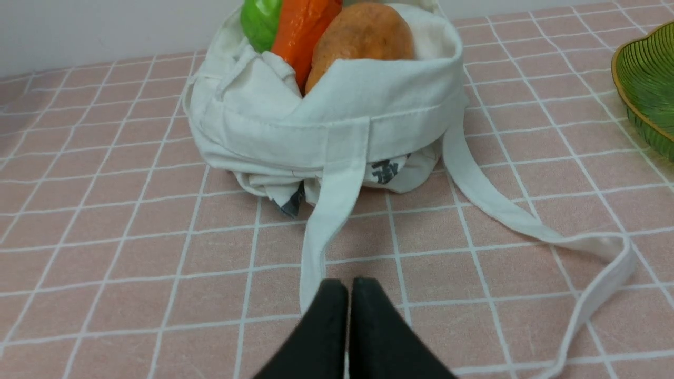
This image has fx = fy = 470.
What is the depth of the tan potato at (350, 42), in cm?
30.9
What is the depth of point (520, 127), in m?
0.399
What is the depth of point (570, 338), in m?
0.251
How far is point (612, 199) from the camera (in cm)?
32.7
